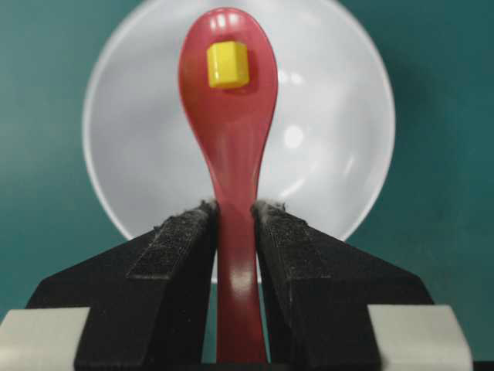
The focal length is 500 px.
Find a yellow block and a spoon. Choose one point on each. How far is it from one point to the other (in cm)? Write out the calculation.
Yellow block: pixel (227, 56), depth ≈ 14.9 cm
Spoon: pixel (228, 120), depth ≈ 15.9 cm
Offset across the image ≈ 1.8 cm
Depth offset = 15.9 − 14.9 = 1.0 cm
Total distance = √(offset across the image² + depth offset²) = √(1.8² + 1.0²) = 2.1 cm
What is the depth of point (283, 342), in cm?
10.6
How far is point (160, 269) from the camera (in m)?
0.094
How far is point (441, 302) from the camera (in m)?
0.297
